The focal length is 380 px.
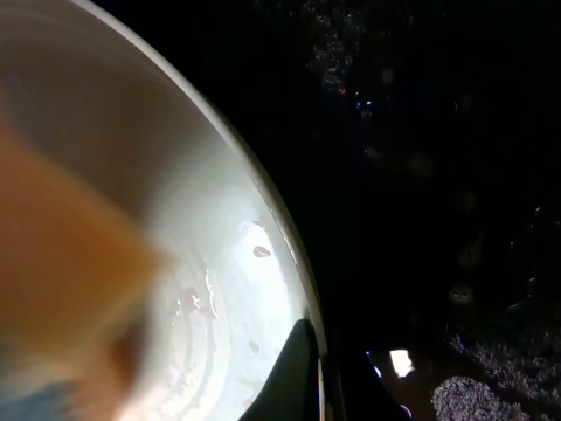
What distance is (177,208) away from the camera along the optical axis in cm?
11.3

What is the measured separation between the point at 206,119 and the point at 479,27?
6.7cm

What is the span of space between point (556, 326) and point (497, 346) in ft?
0.045

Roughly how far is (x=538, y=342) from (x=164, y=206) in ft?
0.340

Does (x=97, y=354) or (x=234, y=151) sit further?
(x=97, y=354)

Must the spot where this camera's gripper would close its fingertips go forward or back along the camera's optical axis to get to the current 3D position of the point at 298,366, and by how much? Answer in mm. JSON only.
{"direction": "back", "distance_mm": 26}

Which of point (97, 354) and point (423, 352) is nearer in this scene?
point (423, 352)

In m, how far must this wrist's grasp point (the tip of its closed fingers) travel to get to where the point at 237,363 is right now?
0.033

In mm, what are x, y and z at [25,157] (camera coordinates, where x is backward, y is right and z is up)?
(-126, -80, 17)

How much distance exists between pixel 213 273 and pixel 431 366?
0.065 meters

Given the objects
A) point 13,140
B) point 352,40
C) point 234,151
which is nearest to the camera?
point 352,40

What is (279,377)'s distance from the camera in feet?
0.215

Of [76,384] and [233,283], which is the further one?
[76,384]

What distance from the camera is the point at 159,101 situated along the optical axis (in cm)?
10.4

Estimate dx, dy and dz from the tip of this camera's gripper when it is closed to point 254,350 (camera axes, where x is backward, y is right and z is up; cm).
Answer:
(-1.8, -1.5, -0.7)

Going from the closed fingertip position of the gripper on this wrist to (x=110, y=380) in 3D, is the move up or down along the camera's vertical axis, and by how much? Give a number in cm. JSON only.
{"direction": "down", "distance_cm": 2.6}

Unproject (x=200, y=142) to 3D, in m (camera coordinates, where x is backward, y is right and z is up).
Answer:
(-0.104, -0.021, 0.018)

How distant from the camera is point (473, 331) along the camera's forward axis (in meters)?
0.087

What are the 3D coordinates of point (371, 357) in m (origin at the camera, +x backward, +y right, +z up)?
(-0.097, 0.024, -0.038)

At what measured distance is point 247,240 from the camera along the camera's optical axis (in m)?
0.106

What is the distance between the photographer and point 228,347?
11.8cm

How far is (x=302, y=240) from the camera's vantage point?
98 mm

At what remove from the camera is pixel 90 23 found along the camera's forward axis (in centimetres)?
10.3

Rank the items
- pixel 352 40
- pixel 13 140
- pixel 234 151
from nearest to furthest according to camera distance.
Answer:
pixel 352 40, pixel 234 151, pixel 13 140

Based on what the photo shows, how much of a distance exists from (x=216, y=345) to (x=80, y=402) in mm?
64

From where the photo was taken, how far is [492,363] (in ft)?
0.285

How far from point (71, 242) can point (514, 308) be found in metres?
0.130
